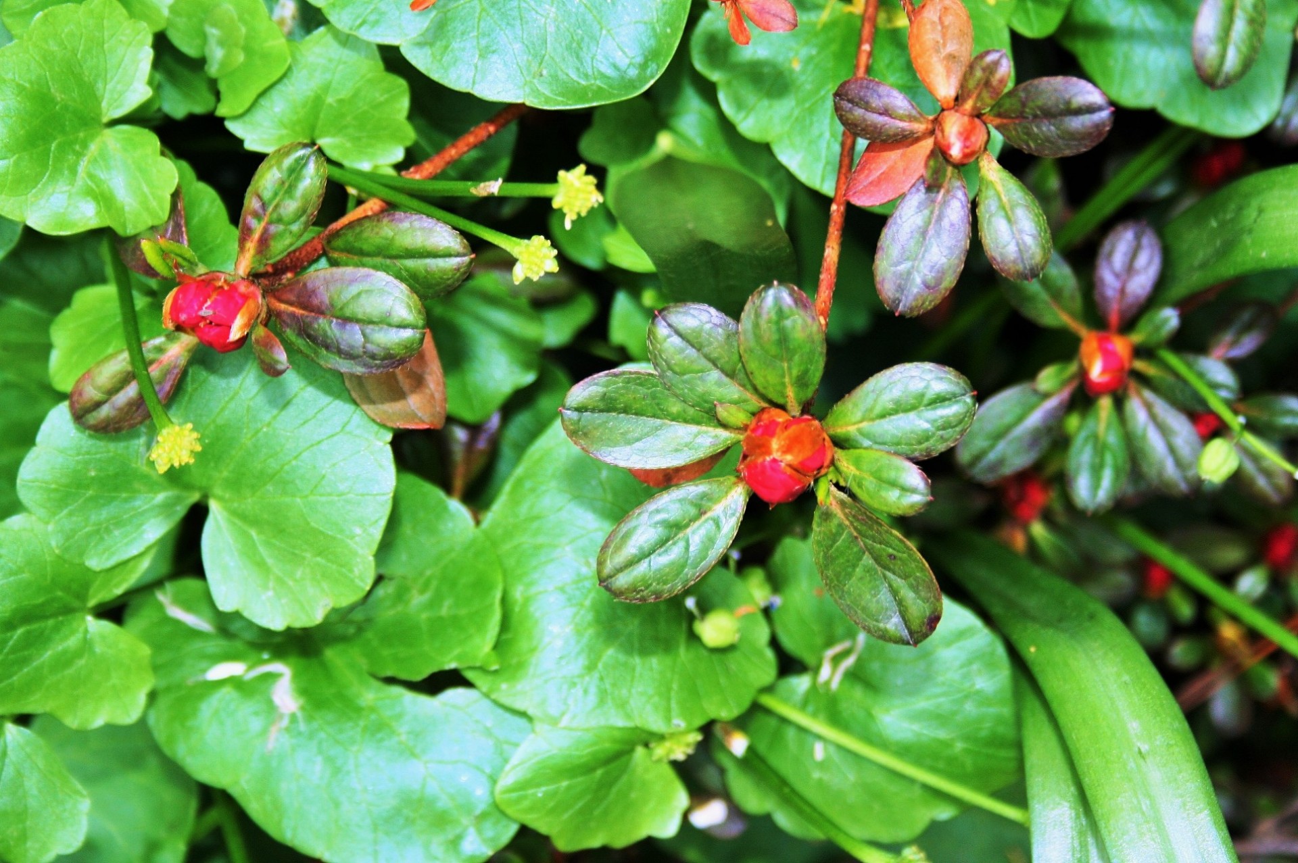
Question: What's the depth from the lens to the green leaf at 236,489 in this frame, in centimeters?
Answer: The camera is 20.8 centimeters from the green leaf at 236,489.

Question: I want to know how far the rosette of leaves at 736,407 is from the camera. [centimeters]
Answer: 18.6 centimeters or so.

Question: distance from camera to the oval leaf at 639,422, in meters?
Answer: It's 0.185 meters away.

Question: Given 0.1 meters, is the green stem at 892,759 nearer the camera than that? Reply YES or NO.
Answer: NO

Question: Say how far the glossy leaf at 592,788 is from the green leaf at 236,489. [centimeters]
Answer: Roughly 6.6 centimeters in a straight line.

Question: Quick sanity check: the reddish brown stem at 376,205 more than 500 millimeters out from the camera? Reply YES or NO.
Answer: NO

